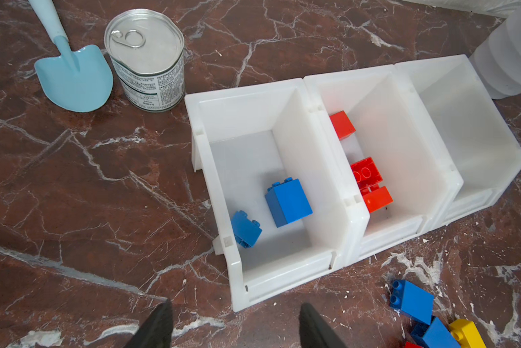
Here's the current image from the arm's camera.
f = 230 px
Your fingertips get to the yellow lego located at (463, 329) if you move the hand 26 centimeters right, 16 centimeters down and 10 centimeters forward.
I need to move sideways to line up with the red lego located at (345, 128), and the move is 15 centimeters right.
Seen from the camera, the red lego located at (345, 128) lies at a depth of 30 centimeters.
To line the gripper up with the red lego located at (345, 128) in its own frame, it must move 2 centimeters up.
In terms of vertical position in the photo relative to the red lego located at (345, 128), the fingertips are further down.
